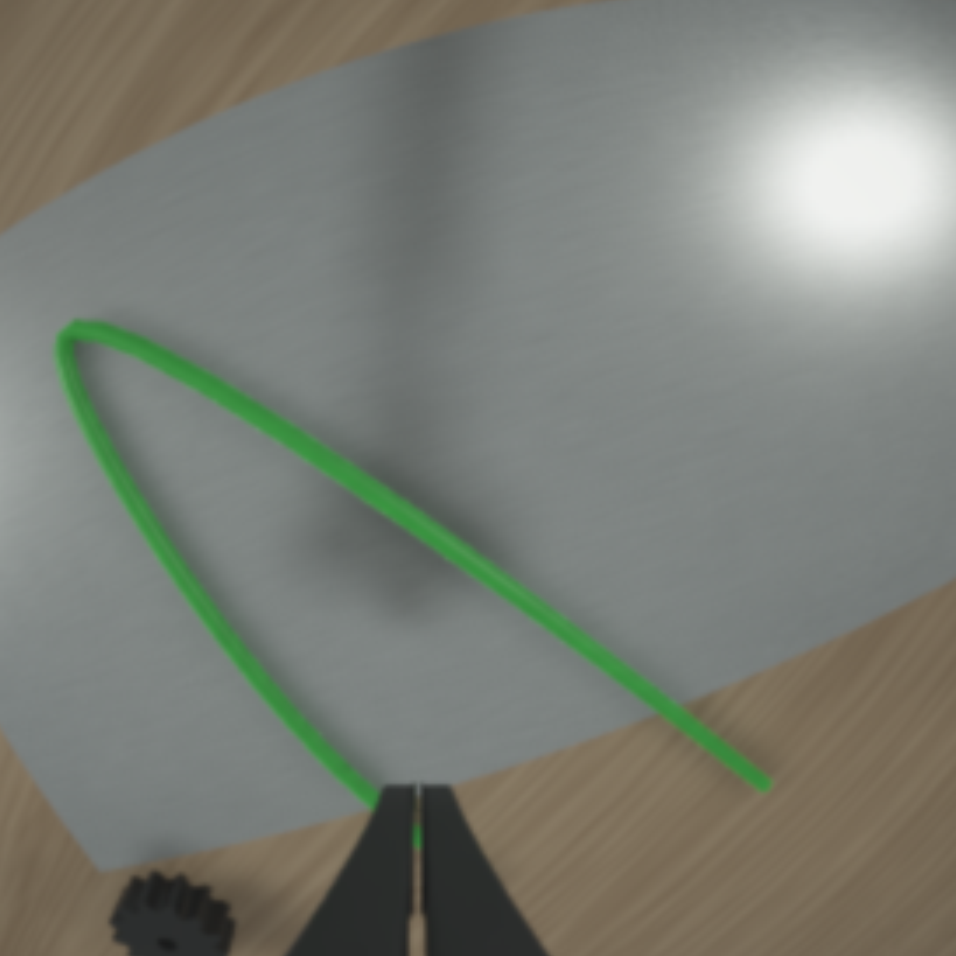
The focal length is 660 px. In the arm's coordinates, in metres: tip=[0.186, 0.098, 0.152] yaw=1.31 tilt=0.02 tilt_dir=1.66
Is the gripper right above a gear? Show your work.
Gear: pixel (180, 919)
Where the gripper would land: (413, 682)
Gap right in the picture ≈ -0.086 m
Gap up in the picture ≈ -0.092 m
Picture right, in the arm's axes = (cos(yaw), sin(yaw)) = (cos(1.31), sin(1.31)) = (0.258, 0.966)
Picture up, in the arm's axes = (-sin(yaw), cos(yaw)) = (-0.966, 0.258)
Move = gap right * picture right + gap up * picture up = -0.086 * (0.258, 0.966) + (-0.092) * (-0.966, 0.258) = (0.067, -0.107) m
New position = tip + move = (0.186, 0.098) + (0.067, -0.107) = (0.253, -0.009) m
Distance to move = sqrt(0.067^2 + (-0.107)^2) = 0.126 m
Lined up (within 0.02 m)? 0.126 >= 0.02, so no
